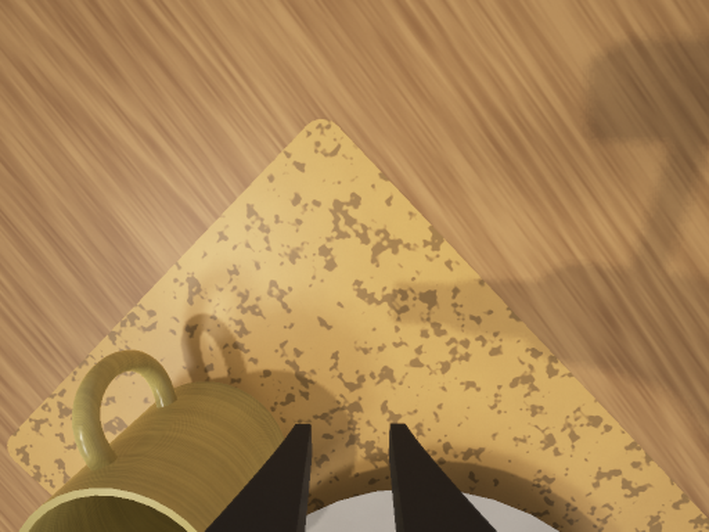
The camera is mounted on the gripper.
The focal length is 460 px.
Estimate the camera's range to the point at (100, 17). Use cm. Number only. 22.8
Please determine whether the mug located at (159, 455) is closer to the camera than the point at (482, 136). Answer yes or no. yes
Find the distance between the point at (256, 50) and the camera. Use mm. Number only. 224
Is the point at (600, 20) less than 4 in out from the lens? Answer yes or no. no
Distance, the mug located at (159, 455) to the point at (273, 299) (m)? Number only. 0.089
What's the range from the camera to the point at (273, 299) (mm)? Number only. 245
